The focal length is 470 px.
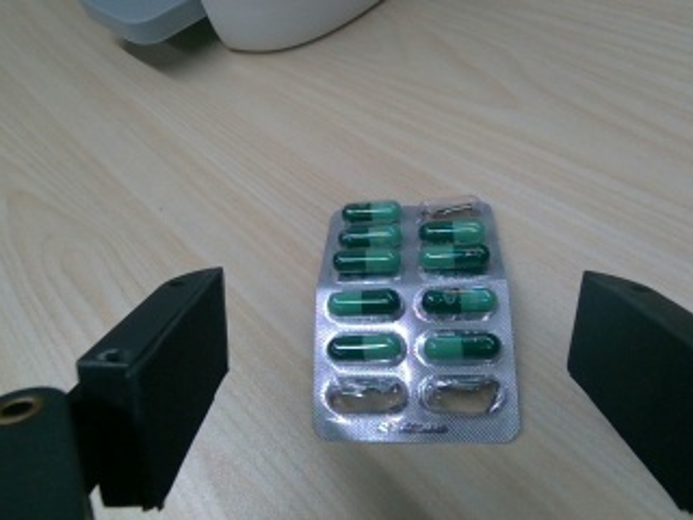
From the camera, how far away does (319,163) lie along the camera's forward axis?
19.0 centimetres

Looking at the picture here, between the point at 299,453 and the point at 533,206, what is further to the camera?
the point at 533,206

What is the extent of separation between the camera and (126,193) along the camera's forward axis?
7.80 inches

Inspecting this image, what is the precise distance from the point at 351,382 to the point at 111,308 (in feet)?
0.309

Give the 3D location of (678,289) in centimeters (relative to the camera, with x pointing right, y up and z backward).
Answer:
(10.0, -0.9, -14.0)

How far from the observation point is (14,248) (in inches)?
7.56

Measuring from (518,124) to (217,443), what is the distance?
0.157 m

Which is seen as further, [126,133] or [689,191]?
[126,133]

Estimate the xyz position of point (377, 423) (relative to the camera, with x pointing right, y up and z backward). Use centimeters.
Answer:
(0.9, -4.6, -13.2)

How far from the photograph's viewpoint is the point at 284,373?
146mm

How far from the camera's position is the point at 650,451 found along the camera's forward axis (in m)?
0.074

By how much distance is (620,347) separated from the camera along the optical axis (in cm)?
8.0

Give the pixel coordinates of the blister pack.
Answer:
(414,323)

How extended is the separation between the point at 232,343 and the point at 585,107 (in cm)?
16.0

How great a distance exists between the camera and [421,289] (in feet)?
0.466

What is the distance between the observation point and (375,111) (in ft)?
0.657

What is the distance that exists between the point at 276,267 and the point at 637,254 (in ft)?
0.391

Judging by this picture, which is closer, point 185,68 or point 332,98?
point 332,98
